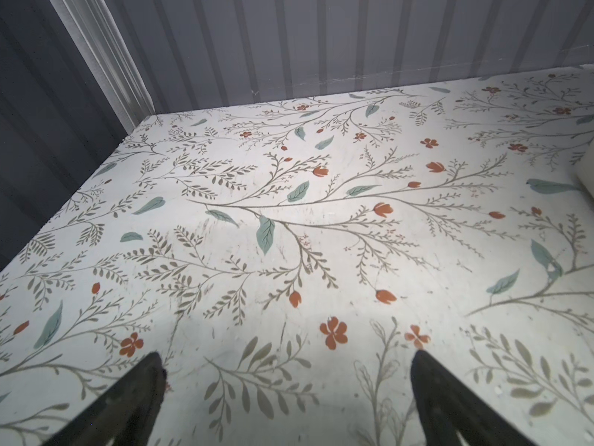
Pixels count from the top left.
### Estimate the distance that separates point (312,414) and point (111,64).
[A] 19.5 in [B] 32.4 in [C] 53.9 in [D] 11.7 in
[A]

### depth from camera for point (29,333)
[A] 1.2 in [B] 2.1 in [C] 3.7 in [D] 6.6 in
[D]

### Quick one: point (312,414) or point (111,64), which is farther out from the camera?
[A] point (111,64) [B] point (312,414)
[A]

